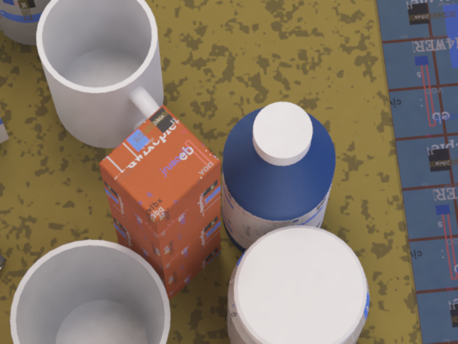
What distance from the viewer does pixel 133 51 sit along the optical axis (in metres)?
0.963

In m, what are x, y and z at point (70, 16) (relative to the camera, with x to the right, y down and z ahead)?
(-0.092, -0.090, 0.904)

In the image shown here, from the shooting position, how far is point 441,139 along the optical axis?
175.4cm

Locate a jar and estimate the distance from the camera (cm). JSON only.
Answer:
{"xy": [297, 290], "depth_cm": 82.5}

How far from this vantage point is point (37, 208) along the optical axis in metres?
0.942

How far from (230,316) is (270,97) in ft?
0.572

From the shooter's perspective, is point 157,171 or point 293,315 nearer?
point 157,171

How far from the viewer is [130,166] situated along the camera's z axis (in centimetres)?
75.4

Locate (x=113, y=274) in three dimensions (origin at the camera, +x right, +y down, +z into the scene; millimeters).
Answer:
(-66, 58, 882)

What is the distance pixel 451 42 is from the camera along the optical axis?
1788 mm

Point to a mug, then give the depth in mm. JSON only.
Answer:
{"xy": [101, 60], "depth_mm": 965}

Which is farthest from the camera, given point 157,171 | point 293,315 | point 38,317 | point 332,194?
point 332,194

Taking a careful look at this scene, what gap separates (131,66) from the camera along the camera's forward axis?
37.95 inches

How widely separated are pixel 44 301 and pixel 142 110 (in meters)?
0.121

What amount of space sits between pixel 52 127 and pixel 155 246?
0.179 metres

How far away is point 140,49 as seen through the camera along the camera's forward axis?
95.1 cm

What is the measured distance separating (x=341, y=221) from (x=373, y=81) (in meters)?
0.092

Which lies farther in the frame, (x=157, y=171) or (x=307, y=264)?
(x=307, y=264)

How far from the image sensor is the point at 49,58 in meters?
0.905
